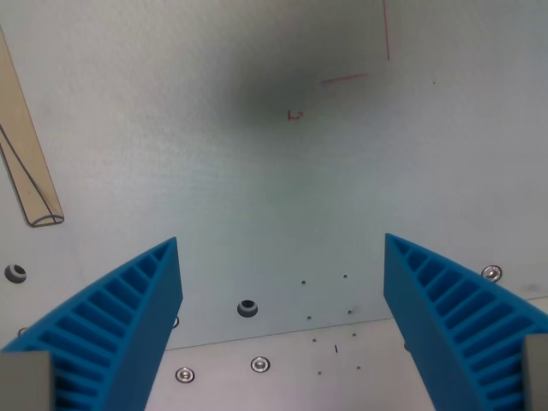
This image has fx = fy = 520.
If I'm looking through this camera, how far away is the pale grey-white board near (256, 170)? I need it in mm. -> 412
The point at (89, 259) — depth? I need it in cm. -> 44
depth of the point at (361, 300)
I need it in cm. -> 46
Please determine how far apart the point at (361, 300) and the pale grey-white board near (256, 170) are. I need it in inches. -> 6
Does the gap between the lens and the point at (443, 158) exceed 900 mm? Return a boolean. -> false
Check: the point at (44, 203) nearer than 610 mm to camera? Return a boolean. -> true
